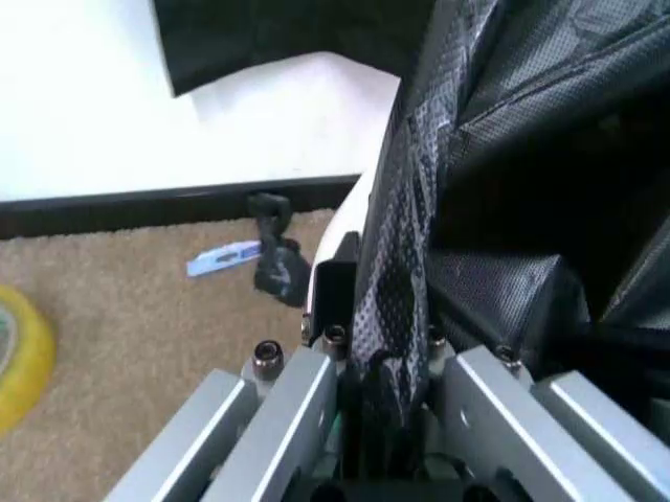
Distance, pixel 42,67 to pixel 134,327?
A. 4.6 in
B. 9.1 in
B. 9.1 in
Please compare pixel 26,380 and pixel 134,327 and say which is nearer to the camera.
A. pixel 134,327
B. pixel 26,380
B. pixel 26,380
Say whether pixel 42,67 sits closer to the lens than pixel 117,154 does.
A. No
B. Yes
B. Yes
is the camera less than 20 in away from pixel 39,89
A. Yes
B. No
A. Yes
